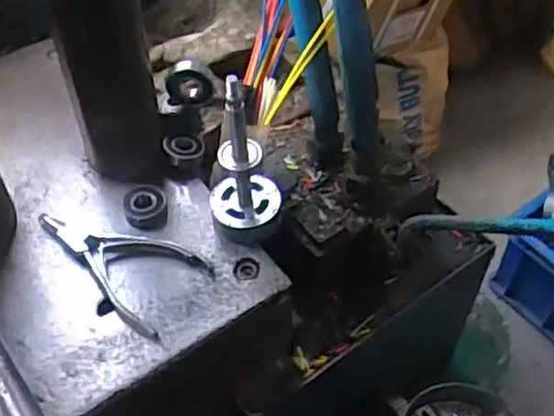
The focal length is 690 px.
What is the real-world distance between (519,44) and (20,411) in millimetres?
1252

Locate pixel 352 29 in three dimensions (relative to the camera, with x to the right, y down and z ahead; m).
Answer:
(0.058, -0.138, 0.530)

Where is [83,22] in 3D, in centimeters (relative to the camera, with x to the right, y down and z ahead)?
(-13.1, -12.6, 46.4)

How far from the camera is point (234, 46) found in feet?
2.450

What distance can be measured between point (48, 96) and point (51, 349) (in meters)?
0.260

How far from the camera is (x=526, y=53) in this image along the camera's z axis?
1385 millimetres

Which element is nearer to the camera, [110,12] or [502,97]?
[110,12]

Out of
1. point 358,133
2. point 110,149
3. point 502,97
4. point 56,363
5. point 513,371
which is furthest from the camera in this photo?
point 502,97

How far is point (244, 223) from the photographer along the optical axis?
20.27 inches

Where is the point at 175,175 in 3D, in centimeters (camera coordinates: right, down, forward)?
(-8.4, -2.7, 56.9)

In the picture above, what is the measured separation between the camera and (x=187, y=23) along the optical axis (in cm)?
91.3

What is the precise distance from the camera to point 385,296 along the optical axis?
27.93 inches

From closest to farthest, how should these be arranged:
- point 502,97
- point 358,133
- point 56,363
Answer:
1. point 56,363
2. point 358,133
3. point 502,97

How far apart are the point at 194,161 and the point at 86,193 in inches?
3.60

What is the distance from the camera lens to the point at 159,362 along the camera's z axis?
0.457m

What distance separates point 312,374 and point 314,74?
0.279 m

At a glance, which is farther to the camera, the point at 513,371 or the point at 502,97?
the point at 502,97

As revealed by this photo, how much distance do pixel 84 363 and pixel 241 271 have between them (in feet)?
0.420

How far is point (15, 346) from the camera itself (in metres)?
0.461

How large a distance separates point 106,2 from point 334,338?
0.390m

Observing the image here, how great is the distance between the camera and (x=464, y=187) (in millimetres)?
1285

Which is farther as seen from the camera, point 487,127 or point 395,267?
point 487,127

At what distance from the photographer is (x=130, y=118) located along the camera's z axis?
539 millimetres
